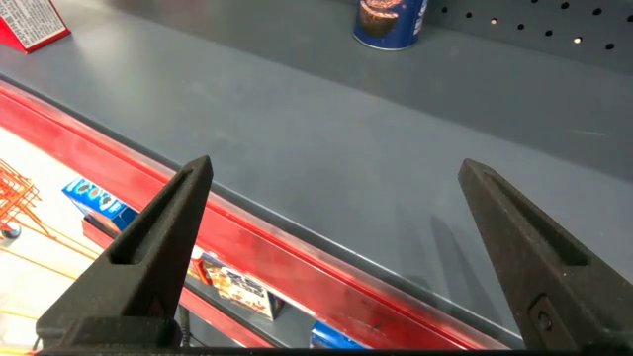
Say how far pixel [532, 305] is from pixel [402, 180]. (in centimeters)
15.1
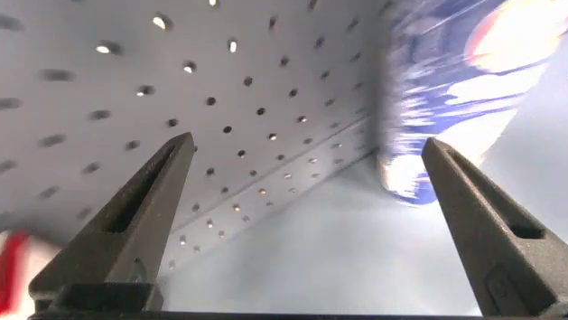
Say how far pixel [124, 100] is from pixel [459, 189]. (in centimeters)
15.8
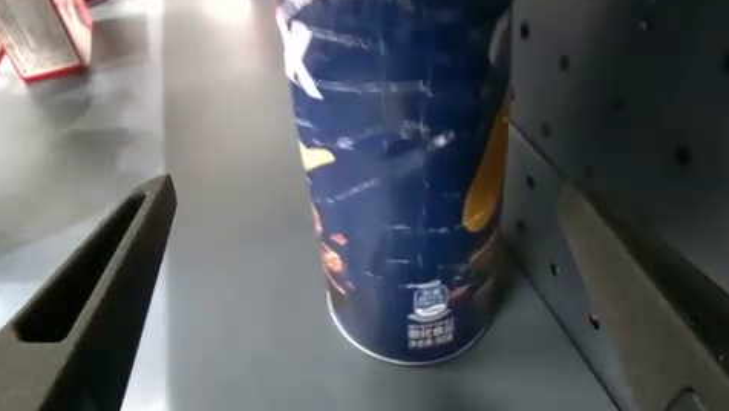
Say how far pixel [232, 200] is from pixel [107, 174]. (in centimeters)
8.2
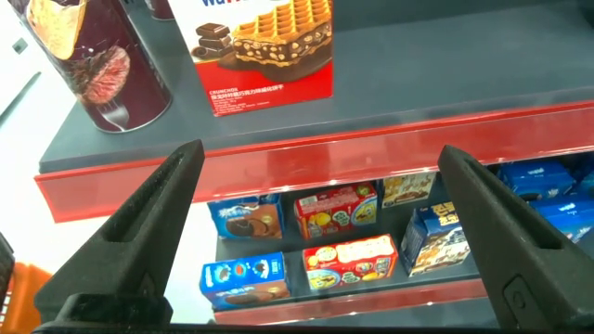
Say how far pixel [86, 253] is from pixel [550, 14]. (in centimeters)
40.5
